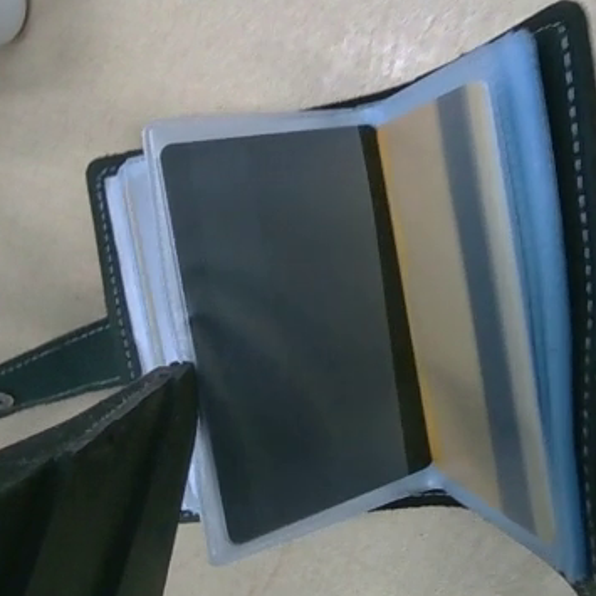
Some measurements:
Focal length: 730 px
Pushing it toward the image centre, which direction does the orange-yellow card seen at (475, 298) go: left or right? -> left
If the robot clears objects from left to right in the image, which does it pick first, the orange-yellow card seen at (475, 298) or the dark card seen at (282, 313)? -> the dark card
